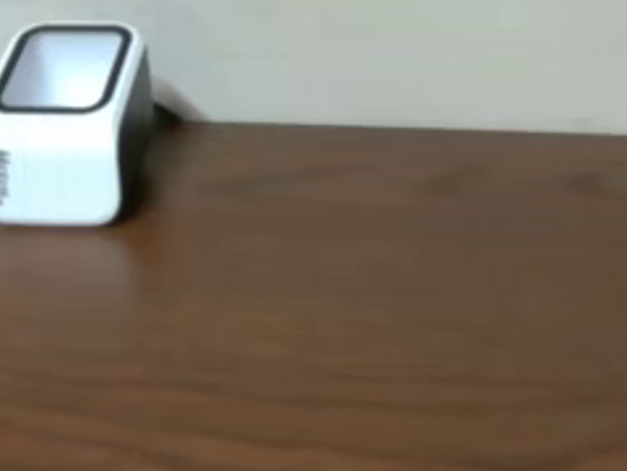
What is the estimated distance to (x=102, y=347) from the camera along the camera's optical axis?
0.401 meters

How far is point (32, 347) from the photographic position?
0.403 metres

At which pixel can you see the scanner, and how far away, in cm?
(63, 126), 47.7 cm

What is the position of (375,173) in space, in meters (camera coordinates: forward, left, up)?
(0.553, -0.042, 0.041)

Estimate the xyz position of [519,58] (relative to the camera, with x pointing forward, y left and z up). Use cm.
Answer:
(57.7, -14.2, 12.2)

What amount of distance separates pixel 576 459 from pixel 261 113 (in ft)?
1.232

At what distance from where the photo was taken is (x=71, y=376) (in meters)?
0.383

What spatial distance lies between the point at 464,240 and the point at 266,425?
0.585 feet

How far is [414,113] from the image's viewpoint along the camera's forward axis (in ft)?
1.996

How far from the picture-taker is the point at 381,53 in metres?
0.590

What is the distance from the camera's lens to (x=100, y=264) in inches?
18.26

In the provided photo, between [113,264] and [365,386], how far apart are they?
0.554 ft

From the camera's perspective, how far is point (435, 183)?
536mm

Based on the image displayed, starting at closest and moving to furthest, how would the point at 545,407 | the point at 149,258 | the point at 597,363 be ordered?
1. the point at 545,407
2. the point at 597,363
3. the point at 149,258

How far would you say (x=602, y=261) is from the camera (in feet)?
1.476

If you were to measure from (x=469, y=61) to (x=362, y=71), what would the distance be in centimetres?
7.5

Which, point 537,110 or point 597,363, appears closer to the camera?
point 597,363

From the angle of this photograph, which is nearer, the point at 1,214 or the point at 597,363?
the point at 597,363
